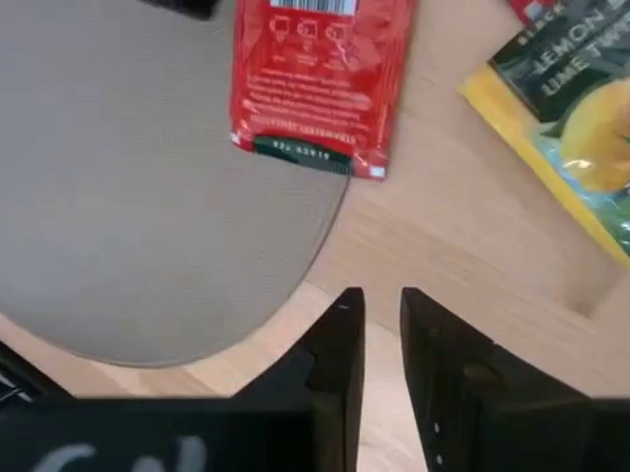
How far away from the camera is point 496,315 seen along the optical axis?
6.01 inches

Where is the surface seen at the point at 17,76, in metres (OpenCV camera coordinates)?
(-0.150, -0.081, 0.229)

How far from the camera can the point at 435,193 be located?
0.149m

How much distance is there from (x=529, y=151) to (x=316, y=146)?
7.4 centimetres

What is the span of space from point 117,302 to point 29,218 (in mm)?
75

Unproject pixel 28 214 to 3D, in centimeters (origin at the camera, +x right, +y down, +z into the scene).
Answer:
(-16.7, -1.3, 26.4)

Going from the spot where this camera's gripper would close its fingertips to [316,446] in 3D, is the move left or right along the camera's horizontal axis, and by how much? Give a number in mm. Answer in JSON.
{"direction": "left", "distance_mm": 19}

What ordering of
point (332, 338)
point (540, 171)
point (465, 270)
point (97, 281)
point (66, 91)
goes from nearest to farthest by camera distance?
point (332, 338)
point (540, 171)
point (465, 270)
point (66, 91)
point (97, 281)

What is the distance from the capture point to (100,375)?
28.7 cm

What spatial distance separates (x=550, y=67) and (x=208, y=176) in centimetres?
13.9

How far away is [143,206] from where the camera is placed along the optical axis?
218mm

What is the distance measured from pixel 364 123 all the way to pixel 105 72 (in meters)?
0.129

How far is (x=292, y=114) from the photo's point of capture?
16.1 cm

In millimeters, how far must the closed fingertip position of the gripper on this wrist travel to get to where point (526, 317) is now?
70

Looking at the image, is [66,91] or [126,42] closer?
[126,42]

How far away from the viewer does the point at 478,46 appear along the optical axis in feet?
0.422

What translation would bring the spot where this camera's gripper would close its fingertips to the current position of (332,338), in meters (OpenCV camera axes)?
(-0.016, -0.001, -0.035)

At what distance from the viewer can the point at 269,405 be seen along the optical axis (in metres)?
0.035

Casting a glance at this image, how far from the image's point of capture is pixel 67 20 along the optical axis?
0.202 metres

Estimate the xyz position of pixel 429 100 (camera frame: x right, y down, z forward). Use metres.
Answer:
(0.038, -0.045, 0.141)

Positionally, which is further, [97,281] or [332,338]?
[97,281]

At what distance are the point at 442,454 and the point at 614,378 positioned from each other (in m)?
0.103

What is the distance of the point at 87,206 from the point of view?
23.8cm

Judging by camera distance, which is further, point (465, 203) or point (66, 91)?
point (66, 91)

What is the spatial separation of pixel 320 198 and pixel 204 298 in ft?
0.289

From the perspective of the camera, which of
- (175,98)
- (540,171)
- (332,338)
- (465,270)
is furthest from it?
(175,98)

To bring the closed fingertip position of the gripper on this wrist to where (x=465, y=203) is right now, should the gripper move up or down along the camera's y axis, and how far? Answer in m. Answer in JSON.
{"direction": "up", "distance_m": 0.030}
